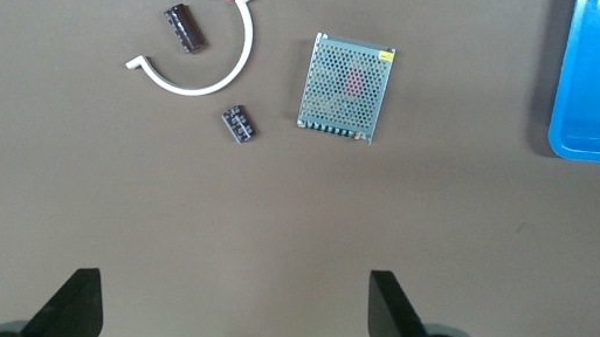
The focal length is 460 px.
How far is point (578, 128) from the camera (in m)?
0.611
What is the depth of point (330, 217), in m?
0.663
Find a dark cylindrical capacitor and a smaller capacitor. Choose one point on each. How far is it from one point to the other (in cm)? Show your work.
Dark cylindrical capacitor: pixel (185, 29), depth ≈ 59.6 cm
Smaller capacitor: pixel (239, 124), depth ≈ 61.8 cm
Difference across the image ≈ 14.3 cm
Depth difference = 61.8 - 59.6 = 2.2 cm
Total distance = √(difference across the image² + depth difference²) = √(14.3² + 2.2²) = 14.5 cm
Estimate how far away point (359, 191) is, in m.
0.652
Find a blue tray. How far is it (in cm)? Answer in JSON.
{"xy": [587, 71], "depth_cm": 59.5}
